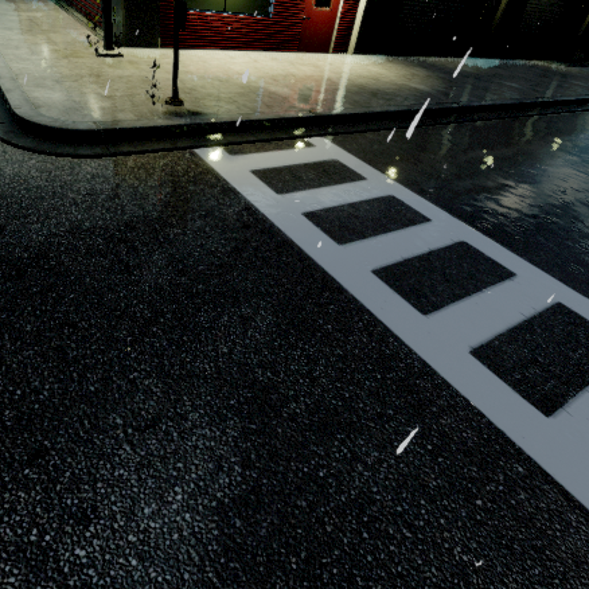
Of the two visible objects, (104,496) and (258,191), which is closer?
(104,496)

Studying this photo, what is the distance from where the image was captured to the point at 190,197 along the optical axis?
5.75 metres

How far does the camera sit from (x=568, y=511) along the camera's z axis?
3.36 m

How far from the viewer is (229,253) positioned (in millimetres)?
4937

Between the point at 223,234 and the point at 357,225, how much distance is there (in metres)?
1.93

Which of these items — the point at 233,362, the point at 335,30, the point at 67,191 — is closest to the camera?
the point at 233,362

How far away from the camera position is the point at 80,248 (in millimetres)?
4478

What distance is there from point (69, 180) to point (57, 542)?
14.9 ft

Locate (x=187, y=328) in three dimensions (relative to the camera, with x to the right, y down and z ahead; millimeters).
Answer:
(-997, 305, 3924)

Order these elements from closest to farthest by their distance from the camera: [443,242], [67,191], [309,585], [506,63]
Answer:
[309,585], [67,191], [443,242], [506,63]

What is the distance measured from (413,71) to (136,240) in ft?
42.3

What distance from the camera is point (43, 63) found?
8236 millimetres

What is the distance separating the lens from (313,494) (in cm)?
303

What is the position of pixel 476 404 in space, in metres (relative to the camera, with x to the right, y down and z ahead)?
(1.57, 0.94, 3.97)

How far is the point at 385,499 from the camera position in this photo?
3.12 metres

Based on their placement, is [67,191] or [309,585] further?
[67,191]

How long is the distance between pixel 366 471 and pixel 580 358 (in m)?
2.91

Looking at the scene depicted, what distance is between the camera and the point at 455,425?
3.73 metres

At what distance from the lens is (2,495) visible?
2578 mm

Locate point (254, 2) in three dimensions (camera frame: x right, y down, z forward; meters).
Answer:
(-1.17, -8.50, 11.94)

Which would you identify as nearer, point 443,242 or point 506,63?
point 443,242

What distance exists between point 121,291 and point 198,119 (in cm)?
441

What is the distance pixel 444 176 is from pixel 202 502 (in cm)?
712
